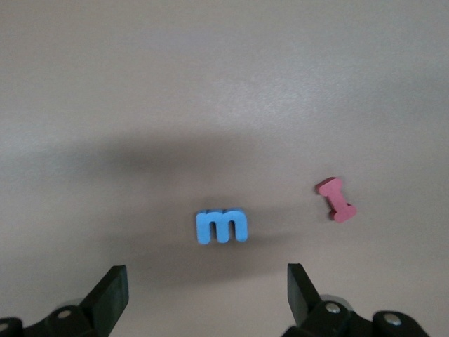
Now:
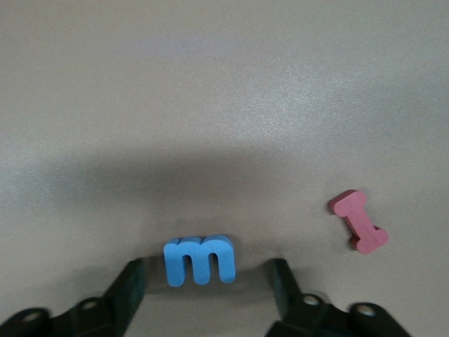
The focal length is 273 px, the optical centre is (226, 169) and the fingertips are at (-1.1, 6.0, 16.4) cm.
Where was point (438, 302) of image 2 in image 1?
[389, 257]
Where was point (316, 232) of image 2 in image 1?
[305, 207]
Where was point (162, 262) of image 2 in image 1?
[185, 226]
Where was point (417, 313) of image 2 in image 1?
[374, 265]
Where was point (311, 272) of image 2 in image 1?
[301, 235]
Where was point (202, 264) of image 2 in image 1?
[223, 228]
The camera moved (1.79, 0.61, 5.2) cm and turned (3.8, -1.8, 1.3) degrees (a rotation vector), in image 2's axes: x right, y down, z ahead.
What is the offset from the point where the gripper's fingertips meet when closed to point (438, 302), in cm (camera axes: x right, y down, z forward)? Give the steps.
In image 1: (389, 257)
Lens distortion: small
Corrected for the turn = (389, 257) rotated by (-3.8, 1.8, -1.3) degrees = (407, 275)
Shift in x = 407 - 438 = -31 px
Pixels from centre = 407 - 226 = 181 px
Depth = (focal length * move right - pixels from centre * move ahead) / shift = (273 * 1.79 - 181 * 5.2) / (-31) = (488.67 - 941.2) / (-31) = -452.53 / (-31) = 14.6 cm
Right of the camera ≈ 11.5 cm
Down from the camera ≈ 7.2 cm
From the fingertips = (right, down, depth) - fingertips = (11.5, 7.2, 14.6) - (-1.1, 6.0, 16.4) = (12.6, 1.2, -1.8) cm
Between the fingers? no
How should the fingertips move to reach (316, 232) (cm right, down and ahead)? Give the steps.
In image 1: (305, 207)
Lens distortion: small
Corrected for the turn = (305, 207) rotated by (-3.8, 1.8, -1.3) degrees = (316, 224)
Shift in y = 224 - 232 = -8 px, too small to triangulate
Depth ≈ 14.7 cm
Right of the camera = (x - centre x) * depth / focal length = (316 - 226) * 14.7 / 273 = 4.8 cm
Down from the camera = (y - centre y) * depth / focal length = (232 - 169) * 14.7 / 273 = 3.4 cm
From the fingertips = (right, down, depth) - fingertips = (4.8, 3.4, 14.7) - (-1.1, 6.0, 16.4) = (5.9, -2.6, -1.7) cm
Between the fingers? no
